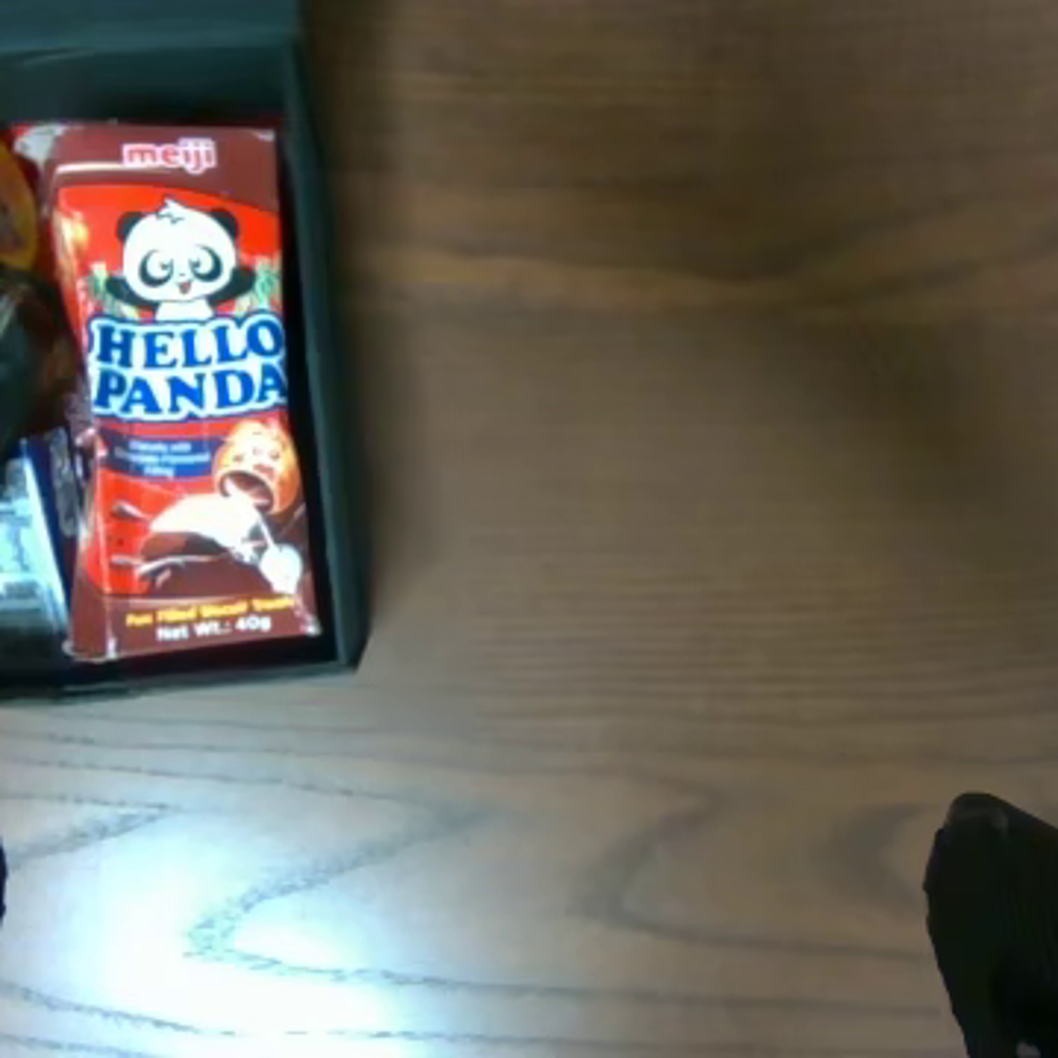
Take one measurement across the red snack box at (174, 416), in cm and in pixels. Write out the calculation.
Physical span ≈ 13.7 cm
Opposite edges: (143, 128), (200, 645)
Span in pixels = √((200 - 143)² + (645 - 128)²) = 520 px
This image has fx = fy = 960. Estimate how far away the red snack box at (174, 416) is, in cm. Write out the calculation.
Distance = focal length × physical span / span in pixels = 960 × 13.7 / 520 = 25.3 cm
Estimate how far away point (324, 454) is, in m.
0.261
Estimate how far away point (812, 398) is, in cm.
35.4
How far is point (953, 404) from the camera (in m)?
0.357
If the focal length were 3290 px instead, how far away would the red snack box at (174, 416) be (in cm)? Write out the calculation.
Distance = focal length × physical span / span in pixels = 3290 × 13.7 / 520 = 86.7 cm
